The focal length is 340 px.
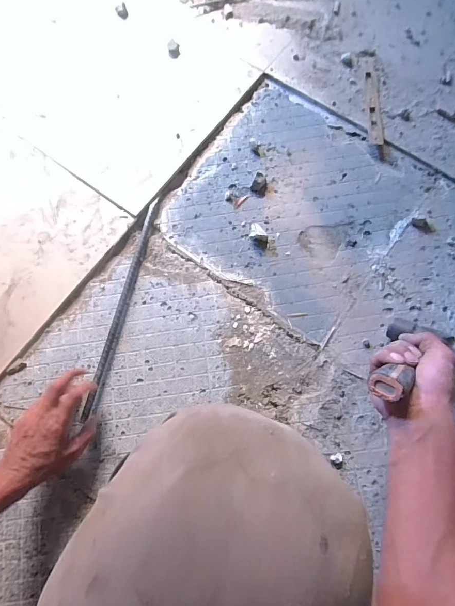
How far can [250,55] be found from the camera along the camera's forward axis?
0.708 meters

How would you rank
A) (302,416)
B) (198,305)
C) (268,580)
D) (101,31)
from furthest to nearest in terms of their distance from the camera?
1. (101,31)
2. (198,305)
3. (302,416)
4. (268,580)

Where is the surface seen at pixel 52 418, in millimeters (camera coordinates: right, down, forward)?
(-237, 157, 462)

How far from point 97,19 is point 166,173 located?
40.4cm

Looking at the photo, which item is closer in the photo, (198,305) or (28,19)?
(198,305)

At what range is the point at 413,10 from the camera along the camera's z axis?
0.722 meters

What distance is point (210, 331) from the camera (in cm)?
57.3

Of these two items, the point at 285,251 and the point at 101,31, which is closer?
the point at 285,251

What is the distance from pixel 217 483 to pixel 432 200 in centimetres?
65.9

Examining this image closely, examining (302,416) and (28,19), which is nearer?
(302,416)

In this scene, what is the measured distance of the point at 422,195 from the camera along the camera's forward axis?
0.620m

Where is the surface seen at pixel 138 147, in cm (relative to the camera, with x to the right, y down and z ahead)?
(-16.7, -29.2, 66.2)

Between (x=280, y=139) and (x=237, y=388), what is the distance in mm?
469

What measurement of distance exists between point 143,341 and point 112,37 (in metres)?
0.642

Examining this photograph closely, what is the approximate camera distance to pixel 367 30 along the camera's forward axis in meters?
0.713

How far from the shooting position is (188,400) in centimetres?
54.5

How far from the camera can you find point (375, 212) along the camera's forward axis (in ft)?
2.018

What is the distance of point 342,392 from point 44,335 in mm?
497

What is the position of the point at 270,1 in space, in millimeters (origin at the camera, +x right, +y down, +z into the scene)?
(91, -630, 744)

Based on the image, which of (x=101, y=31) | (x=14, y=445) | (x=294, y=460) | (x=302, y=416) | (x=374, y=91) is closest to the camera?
(x=294, y=460)

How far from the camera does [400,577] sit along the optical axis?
27.6 cm

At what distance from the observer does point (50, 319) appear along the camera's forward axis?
22.95 inches

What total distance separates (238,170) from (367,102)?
0.276 meters
